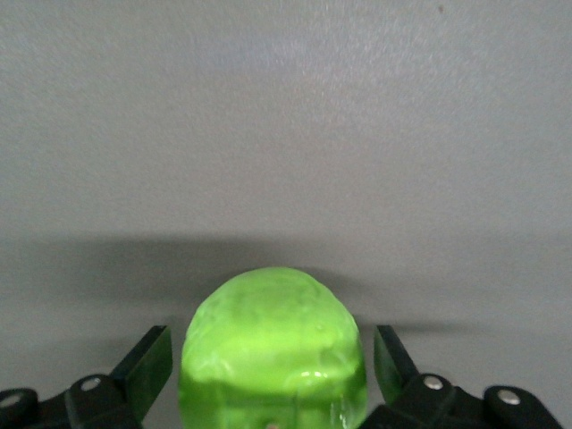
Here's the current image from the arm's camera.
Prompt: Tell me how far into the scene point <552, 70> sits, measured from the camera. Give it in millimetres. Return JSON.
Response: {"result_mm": 165}

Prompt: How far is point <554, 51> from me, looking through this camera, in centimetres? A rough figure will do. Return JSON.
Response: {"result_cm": 16}

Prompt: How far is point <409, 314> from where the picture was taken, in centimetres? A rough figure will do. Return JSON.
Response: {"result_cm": 18}

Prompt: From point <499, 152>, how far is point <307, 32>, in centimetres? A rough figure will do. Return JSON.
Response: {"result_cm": 11}

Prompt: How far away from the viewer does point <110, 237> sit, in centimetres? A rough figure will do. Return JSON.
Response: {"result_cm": 17}

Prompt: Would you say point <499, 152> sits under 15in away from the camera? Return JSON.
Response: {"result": true}

